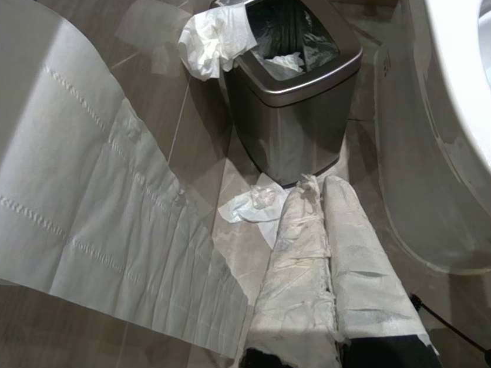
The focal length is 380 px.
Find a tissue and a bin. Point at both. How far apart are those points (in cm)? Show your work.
Tissue: pixel (216, 37), depth ≈ 55.6 cm
Bin: pixel (289, 103), depth ≈ 55.3 cm
Gap in the image plane ≈ 14.6 cm
Depth gap = 55.6 - 55.3 = 0.3 cm
Straight-line distance = √(gap in the image plane² + depth gap²) = √(14.6² + 0.3²) = 14.6 cm
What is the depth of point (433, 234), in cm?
65.1
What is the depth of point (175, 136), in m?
0.541
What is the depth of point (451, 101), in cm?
37.5
